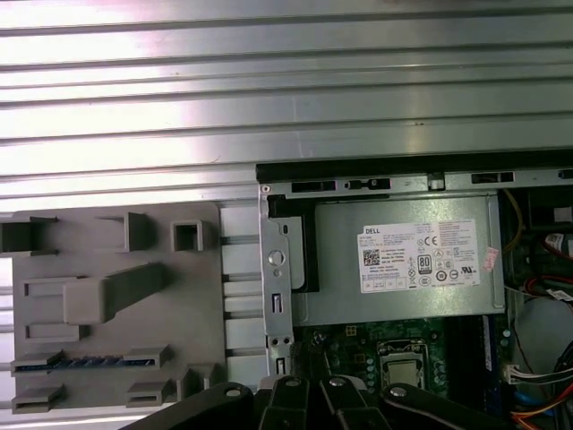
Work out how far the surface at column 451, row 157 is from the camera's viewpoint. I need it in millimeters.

216mm.

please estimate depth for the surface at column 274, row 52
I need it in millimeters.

387mm.

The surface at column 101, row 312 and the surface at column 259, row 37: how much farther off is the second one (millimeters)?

155mm.

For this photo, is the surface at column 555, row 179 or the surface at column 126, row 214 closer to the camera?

The surface at column 555, row 179.

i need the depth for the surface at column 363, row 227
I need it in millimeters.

225mm.

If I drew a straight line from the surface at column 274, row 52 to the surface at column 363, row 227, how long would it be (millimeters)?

255mm.

